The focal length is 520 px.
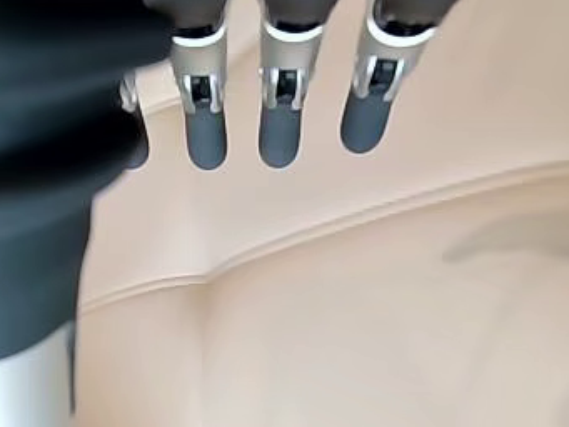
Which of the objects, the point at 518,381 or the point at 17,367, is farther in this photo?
the point at 518,381

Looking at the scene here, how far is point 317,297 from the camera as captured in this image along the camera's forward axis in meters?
0.34

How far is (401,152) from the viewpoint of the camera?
1.108 feet

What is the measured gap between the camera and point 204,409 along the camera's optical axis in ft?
1.26

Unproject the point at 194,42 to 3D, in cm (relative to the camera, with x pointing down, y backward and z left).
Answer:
(-4.2, -13.2, 2.2)

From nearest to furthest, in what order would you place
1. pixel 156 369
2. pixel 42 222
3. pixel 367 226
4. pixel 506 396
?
pixel 42 222 < pixel 506 396 < pixel 367 226 < pixel 156 369

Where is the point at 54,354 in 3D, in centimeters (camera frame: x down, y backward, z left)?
(1.8, -6.2, 2.9)

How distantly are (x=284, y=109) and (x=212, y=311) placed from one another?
0.25 meters

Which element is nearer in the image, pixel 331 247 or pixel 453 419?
pixel 453 419

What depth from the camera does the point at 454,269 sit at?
0.31 meters

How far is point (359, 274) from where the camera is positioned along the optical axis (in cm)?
33.3

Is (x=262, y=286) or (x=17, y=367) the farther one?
(x=262, y=286)

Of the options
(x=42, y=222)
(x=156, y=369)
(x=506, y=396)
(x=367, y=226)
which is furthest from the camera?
(x=156, y=369)

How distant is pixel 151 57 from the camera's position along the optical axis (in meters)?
0.06

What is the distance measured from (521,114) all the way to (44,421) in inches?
12.35

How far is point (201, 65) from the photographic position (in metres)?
0.14

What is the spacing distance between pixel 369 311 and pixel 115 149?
280 millimetres

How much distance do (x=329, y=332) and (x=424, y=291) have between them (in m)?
0.06

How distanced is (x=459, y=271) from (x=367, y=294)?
0.167 ft

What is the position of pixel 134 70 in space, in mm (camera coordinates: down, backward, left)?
(-17, -62, 18)

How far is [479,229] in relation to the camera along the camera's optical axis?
308mm

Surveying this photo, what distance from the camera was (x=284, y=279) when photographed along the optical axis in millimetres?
364
